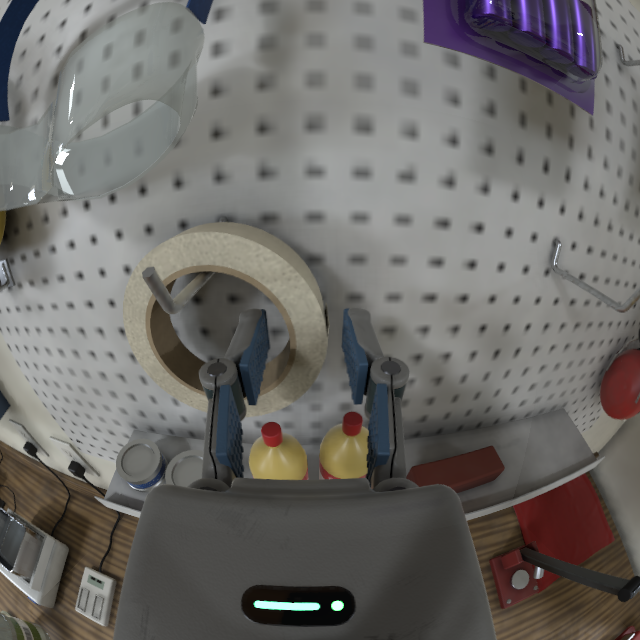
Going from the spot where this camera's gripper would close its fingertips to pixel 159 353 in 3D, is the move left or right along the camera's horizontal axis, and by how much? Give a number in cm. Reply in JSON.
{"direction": "left", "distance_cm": 8.2}

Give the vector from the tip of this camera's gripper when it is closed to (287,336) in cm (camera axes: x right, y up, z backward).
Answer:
(-1.5, 0.1, -5.2)

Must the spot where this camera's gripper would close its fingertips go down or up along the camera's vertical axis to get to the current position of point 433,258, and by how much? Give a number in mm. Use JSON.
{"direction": "up", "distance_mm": 50}

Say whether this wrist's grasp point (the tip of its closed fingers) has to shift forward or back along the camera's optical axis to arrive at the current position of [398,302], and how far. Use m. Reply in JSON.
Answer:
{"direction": "forward", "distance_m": 0.040}

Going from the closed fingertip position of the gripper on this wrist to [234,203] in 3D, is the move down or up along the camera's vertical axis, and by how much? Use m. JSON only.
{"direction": "up", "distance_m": 0.076}

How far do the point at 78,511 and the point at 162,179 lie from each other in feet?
2.771

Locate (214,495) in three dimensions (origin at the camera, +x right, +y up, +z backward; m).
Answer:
(-0.022, -0.037, -0.048)

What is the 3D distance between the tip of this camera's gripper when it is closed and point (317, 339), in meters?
0.006

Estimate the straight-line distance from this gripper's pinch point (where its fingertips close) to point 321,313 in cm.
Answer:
1.8

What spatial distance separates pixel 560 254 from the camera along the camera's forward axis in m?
0.155

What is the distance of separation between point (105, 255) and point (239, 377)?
13.7 cm

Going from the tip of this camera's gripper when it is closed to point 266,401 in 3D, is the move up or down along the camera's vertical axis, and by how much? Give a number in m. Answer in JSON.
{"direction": "down", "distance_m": 0.035}

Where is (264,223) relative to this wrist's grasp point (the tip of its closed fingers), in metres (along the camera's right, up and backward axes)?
(-0.023, 0.065, -0.011)

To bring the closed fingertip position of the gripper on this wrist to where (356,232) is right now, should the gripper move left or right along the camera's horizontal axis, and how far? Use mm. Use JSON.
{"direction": "right", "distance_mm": 28}

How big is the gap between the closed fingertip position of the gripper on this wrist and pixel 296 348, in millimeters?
6

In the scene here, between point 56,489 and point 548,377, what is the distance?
1106mm

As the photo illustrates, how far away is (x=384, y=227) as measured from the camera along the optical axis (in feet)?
0.491

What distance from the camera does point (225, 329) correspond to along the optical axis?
183 millimetres

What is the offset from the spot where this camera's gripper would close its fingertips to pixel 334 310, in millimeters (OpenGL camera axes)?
(16, 18, -42)

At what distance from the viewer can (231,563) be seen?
3.5 centimetres
